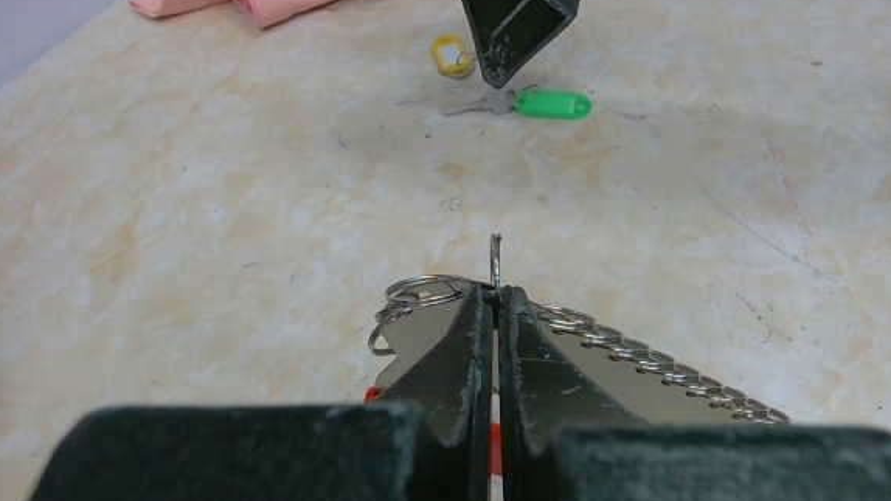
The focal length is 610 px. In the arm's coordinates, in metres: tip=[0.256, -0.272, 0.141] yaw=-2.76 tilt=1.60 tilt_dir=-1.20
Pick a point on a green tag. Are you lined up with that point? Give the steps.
Green tag: pixel (554, 104)
Going straight down, the gripper lands at: (560, 482)
Gap right in the picture: about 0.012 m
Gap up in the picture: about 0.226 m
Picture right, in the arm's axes = (cos(yaw), sin(yaw)) = (cos(-2.76), sin(-2.76)) = (-0.928, -0.372)
Picture up, in the arm's axes = (-sin(yaw), cos(yaw)) = (0.372, -0.928)
Move = gap right * picture right + gap up * picture up = 0.012 * (-0.928, -0.372) + 0.226 * (0.372, -0.928) = (0.073, -0.214) m
New position = tip + move = (0.256, -0.272) + (0.073, -0.214) = (0.329, -0.486) m
Length of the move = sqrt(0.073^2 + (-0.214)^2) = 0.226 m
Lined up (within 0.02 m)? 0.226 >= 0.02, so no
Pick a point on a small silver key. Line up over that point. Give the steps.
Small silver key: pixel (499, 101)
Going straight down, the gripper lands at: (560, 482)
Gap right in the picture: about -0.024 m
Gap up in the picture: about 0.242 m
Picture right, in the arm's axes = (cos(yaw), sin(yaw)) = (cos(-2.76), sin(-2.76)) = (-0.928, -0.372)
Picture up, in the arm's axes = (-sin(yaw), cos(yaw)) = (0.372, -0.928)
Move = gap right * picture right + gap up * picture up = -0.024 * (-0.928, -0.372) + 0.242 * (0.372, -0.928) = (0.112, -0.216) m
New position = tip + move = (0.256, -0.272) + (0.112, -0.216) = (0.368, -0.488) m
Length of the move = sqrt(0.112^2 + (-0.216)^2) = 0.243 m
Lined up already (within 0.02 m)? 0.243 >= 0.02, so no
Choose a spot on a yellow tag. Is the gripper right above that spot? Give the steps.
Yellow tag: pixel (454, 61)
Going straight down, the gripper lands at: (560, 482)
Gap right in the picture: about -0.055 m
Gap up in the picture: about 0.288 m
Picture right, in the arm's axes = (cos(yaw), sin(yaw)) = (cos(-2.76), sin(-2.76)) = (-0.928, -0.372)
Picture up, in the arm's axes = (-sin(yaw), cos(yaw)) = (0.372, -0.928)
Move = gap right * picture right + gap up * picture up = -0.055 * (-0.928, -0.372) + 0.288 * (0.372, -0.928) = (0.158, -0.247) m
New position = tip + move = (0.256, -0.272) + (0.158, -0.247) = (0.414, -0.519) m
Length of the move = sqrt(0.158^2 + (-0.247)^2) = 0.293 m
Lined up (within 0.02 m)? 0.293 >= 0.02, so no
